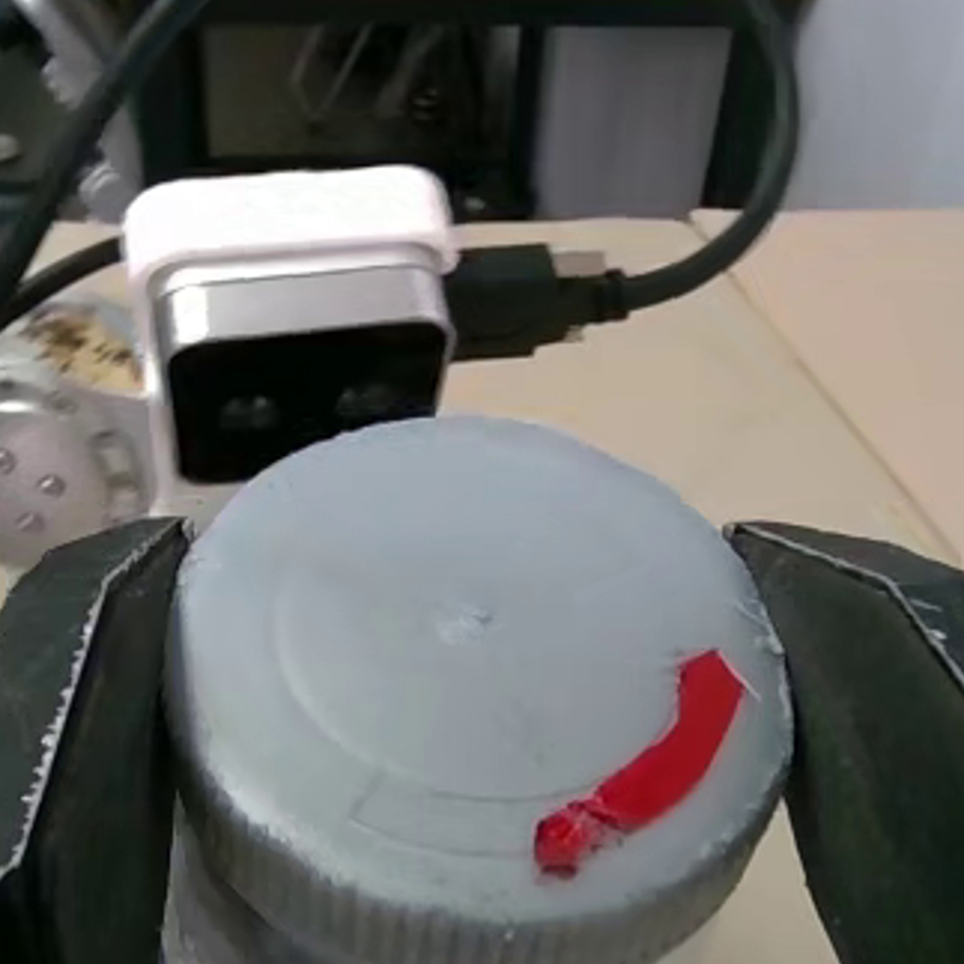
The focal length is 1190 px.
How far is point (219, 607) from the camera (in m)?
0.087
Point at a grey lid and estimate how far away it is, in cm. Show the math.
Pixel: (464, 693)
Endpoints: (171, 708), (789, 708)
Size in the image = 789 − 171 = 618 px
Actual size ≈ 4.3 cm
Depth = focal length × actual size / size in the image = 1190 × 4.3 / 618 = 8.3 cm
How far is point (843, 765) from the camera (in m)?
0.080
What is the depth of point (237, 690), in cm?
8.2
